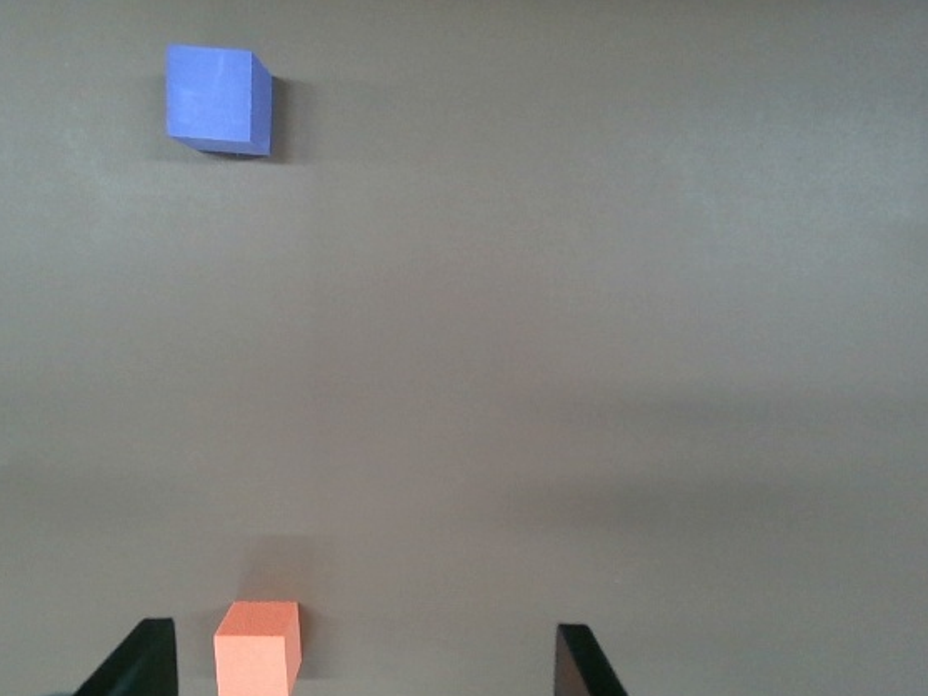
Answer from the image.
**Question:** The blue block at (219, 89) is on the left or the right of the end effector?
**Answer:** left

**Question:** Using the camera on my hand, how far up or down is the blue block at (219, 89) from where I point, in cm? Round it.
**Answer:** 24 centimetres up

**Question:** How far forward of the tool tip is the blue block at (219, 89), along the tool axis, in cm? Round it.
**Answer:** 31 centimetres

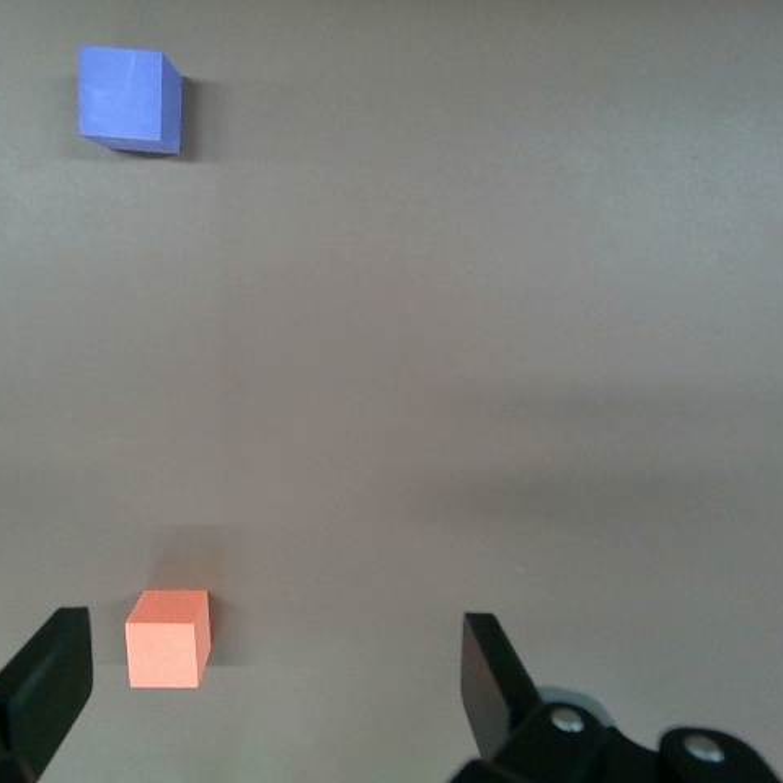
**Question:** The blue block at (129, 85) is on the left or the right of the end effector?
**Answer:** left

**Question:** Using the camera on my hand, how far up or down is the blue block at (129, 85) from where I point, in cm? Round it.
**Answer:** 25 centimetres up

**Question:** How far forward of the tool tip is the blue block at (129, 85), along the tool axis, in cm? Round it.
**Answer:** 31 centimetres

